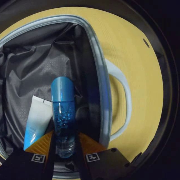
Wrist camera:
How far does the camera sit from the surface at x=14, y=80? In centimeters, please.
about 16.4 cm

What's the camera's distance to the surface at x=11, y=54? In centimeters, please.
about 16.8 cm

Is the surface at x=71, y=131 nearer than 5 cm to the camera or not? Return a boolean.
false

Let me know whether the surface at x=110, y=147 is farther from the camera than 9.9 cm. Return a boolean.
true

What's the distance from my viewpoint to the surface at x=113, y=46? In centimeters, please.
about 23.4 cm

